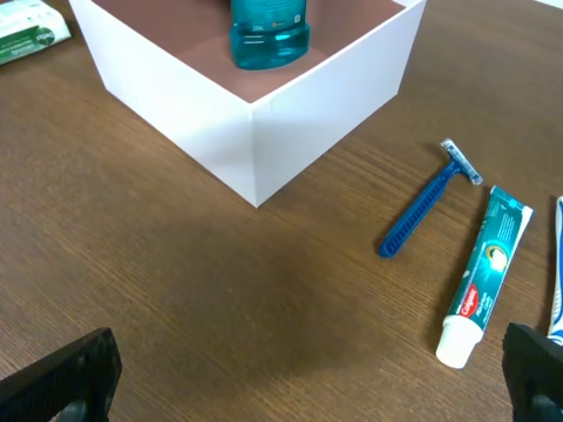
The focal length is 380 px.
(1) Would a 330mm advance of the TCP along its approach vector fall short of the razor seen at 460,165? (Y/N)
Solution: N
(2) Does the TCP fall short of the translucent teal plastic bottle after 100mm along its heading? (Y/N)
Solution: Y
(3) The gripper needs to line up with the razor seen at 460,165; what side-to-side move does that take?
Solution: 126mm to the right
